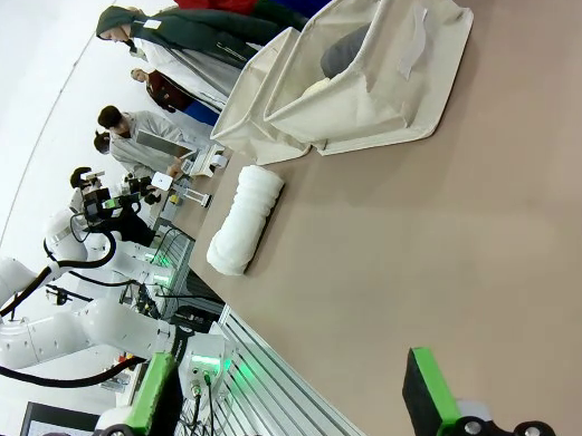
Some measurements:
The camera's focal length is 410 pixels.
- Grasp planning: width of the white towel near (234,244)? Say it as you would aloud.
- Seven centimetres
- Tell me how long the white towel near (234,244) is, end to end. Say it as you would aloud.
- Twenty-one centimetres
